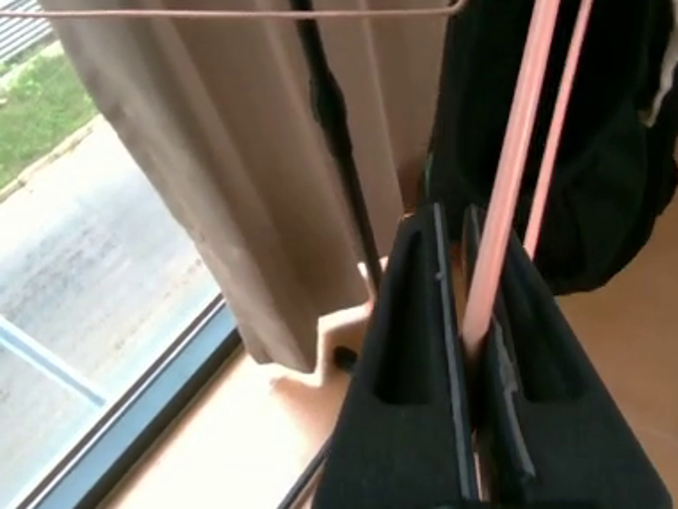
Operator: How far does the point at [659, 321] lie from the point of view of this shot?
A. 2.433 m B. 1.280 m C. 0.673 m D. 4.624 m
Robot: B
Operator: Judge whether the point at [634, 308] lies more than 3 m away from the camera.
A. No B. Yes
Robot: A
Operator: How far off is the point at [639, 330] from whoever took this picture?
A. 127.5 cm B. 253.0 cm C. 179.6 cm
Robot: A
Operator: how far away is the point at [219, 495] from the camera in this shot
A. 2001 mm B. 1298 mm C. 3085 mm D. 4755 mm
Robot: B
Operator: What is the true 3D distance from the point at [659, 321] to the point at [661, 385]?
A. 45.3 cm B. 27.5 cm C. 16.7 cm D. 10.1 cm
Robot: C
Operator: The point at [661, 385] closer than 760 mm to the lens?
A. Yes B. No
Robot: B
